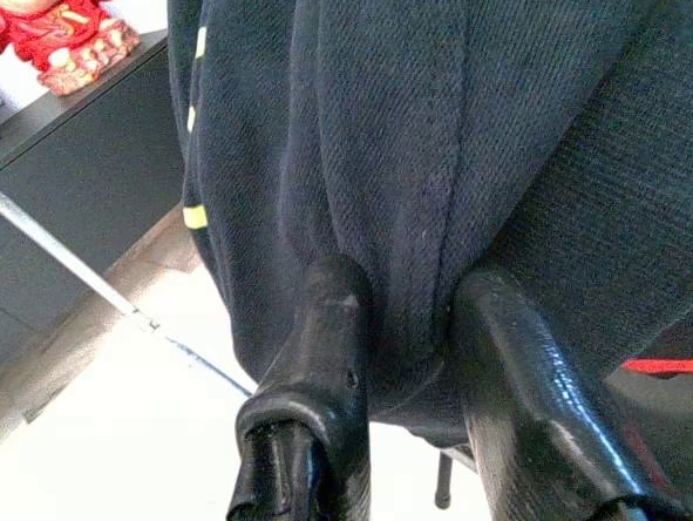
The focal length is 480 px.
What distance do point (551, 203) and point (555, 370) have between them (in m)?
0.043

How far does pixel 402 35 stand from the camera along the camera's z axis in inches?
3.25

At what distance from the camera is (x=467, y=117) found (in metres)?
0.082

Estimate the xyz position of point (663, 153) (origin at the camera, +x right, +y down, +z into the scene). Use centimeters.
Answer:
(5.8, -2.0, 8.4)

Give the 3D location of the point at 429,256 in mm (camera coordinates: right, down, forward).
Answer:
(15, -1, 85)

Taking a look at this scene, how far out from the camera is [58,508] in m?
0.981

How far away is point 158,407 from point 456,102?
112.5cm

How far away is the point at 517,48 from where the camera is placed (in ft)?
0.262

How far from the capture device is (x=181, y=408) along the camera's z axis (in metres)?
1.026

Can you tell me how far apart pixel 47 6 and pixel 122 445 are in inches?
39.66

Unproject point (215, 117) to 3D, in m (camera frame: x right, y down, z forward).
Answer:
(-0.036, -0.040, 0.131)

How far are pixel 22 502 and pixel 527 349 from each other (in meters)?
1.321

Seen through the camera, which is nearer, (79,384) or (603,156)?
(603,156)

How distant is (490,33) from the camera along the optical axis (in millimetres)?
80

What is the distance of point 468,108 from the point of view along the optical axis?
0.269 ft

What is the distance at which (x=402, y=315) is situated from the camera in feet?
0.292

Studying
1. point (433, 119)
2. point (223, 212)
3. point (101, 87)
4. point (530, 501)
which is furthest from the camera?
point (101, 87)

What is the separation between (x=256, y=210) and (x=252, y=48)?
4.3cm

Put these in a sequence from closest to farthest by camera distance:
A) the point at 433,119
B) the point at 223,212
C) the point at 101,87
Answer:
the point at 433,119 → the point at 223,212 → the point at 101,87

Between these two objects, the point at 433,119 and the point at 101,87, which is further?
the point at 101,87

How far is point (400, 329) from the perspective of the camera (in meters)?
0.090

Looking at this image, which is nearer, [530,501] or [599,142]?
[530,501]

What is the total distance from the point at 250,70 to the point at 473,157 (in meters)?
0.071
